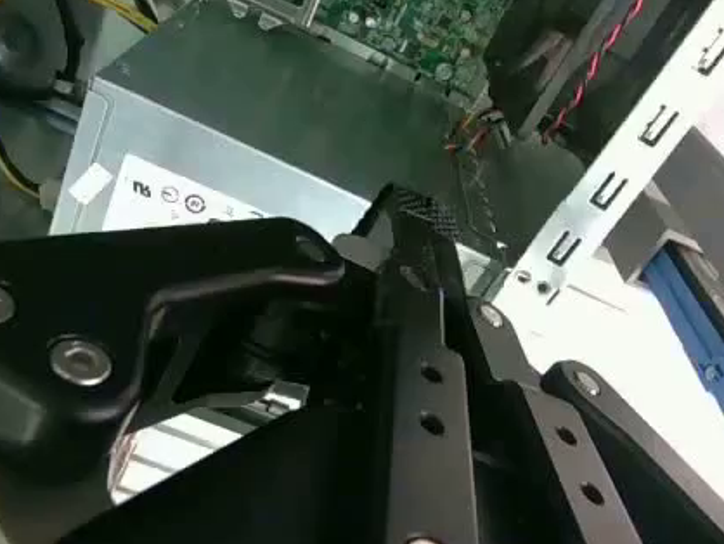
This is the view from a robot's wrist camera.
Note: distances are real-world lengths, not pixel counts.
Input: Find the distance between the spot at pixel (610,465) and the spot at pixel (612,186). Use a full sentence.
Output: The straight-line distance between the spot at pixel (610,465) and the spot at pixel (612,186) is 108 mm.
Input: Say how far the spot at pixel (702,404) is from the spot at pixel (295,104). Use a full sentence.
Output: distance from the spot at pixel (702,404) to the spot at pixel (295,104) is roughly 369 mm
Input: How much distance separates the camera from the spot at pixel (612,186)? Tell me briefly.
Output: The depth of the spot at pixel (612,186) is 194 mm.
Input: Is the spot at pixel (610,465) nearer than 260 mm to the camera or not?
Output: Yes.
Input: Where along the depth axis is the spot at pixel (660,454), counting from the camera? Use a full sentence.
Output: The spot at pixel (660,454) has a depth from the camera of 104 mm.
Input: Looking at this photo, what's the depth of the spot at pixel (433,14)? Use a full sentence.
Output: The camera sees the spot at pixel (433,14) at a depth of 318 mm.
